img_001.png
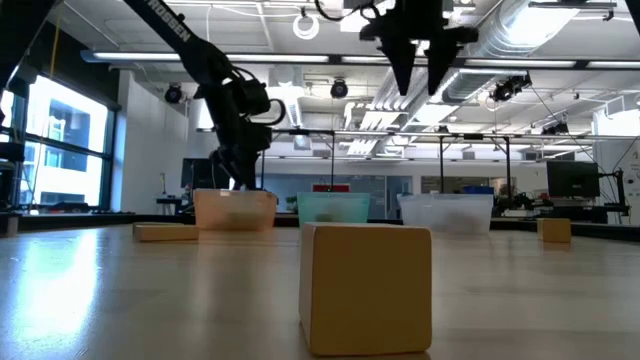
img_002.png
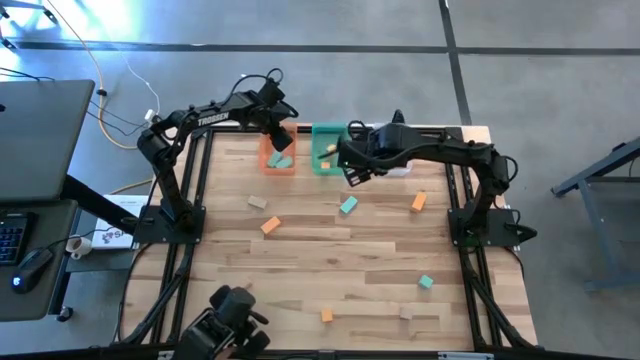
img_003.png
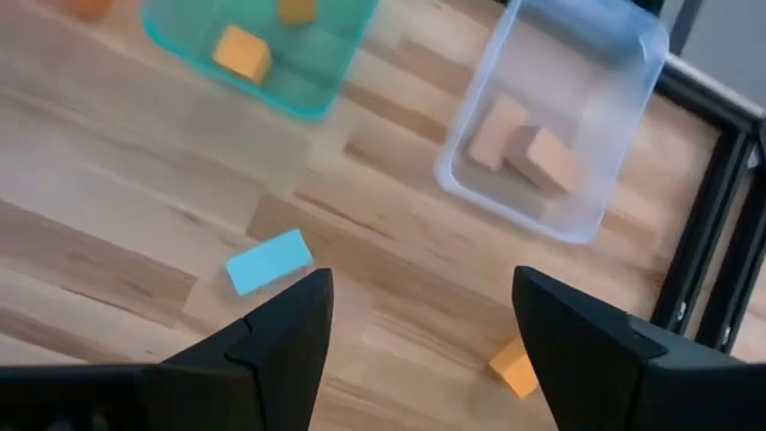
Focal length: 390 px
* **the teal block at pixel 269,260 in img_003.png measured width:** 0.03 m
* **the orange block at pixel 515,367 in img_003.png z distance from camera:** 0.32 m
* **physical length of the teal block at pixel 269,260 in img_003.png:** 0.06 m
